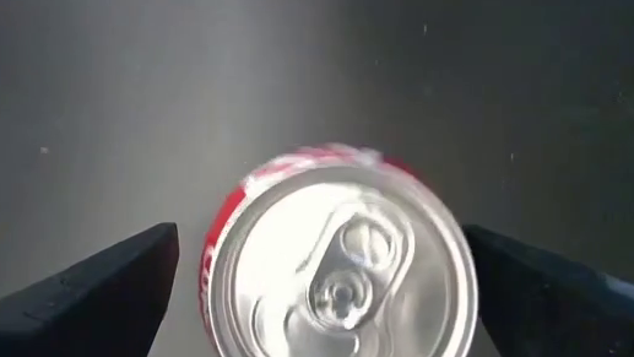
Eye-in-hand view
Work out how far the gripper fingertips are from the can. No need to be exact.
32 millimetres
